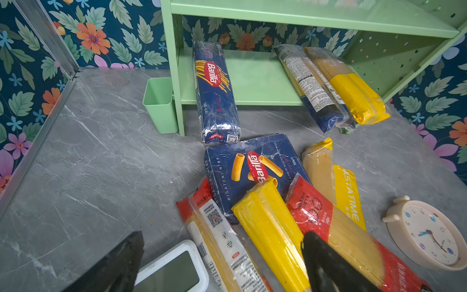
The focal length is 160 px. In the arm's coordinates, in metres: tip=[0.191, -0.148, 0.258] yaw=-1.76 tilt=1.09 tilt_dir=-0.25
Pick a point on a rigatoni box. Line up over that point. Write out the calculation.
Rigatoni box: pixel (247, 164)
Spot straight below the gripper: (207, 262)
Error right in the picture ≈ 0.076 m
Error up in the picture ≈ 0.161 m
Picture right, in the arm's axes = (cos(yaw), sin(yaw)) = (cos(-1.76), sin(-1.76)) = (-0.188, -0.982)
Picture up, in the arm's axes = (-sin(yaw), cos(yaw)) = (0.982, -0.188)
Move = error right × picture right + error up × picture up = 0.076 × (-0.188, -0.982) + 0.161 × (0.982, -0.188) = (0.144, -0.105) m
Target = tip + move = (0.191, -0.148) + (0.144, -0.105) = (0.335, -0.253) m
Length of the move = √(0.144² + (-0.105)²) = 0.178 m
Lined up before moving (within 0.02 m)? 0.178 ≥ 0.02, so no
